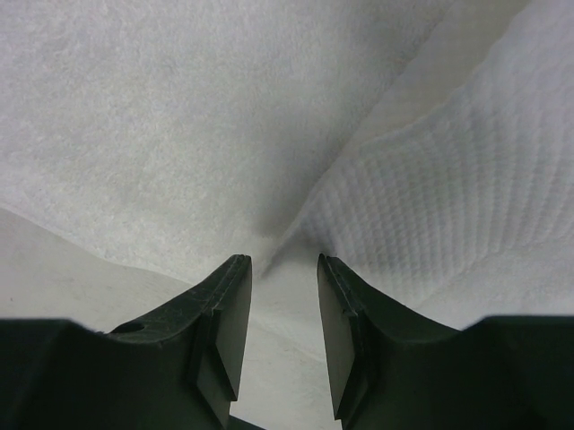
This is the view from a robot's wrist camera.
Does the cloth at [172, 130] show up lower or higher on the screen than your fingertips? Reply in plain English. In the 2D image, the cloth at [172, 130] appears higher than the fingertips.
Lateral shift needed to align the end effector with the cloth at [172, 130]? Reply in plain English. About 44 millimetres left, I think.
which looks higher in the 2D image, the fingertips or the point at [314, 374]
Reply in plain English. The fingertips are higher in the 2D image.
